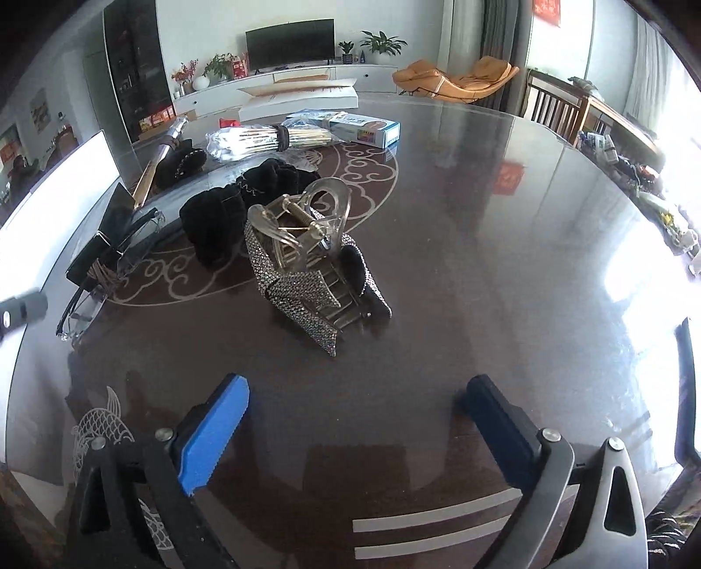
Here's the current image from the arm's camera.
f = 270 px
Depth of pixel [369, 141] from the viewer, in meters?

The depth is 0.259 m.

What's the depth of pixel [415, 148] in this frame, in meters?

I'd estimate 0.264 m.

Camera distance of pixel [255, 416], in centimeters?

10.8 cm from the camera.

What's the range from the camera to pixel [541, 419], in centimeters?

10.1 cm.

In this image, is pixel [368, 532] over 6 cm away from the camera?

yes

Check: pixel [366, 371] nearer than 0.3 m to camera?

yes

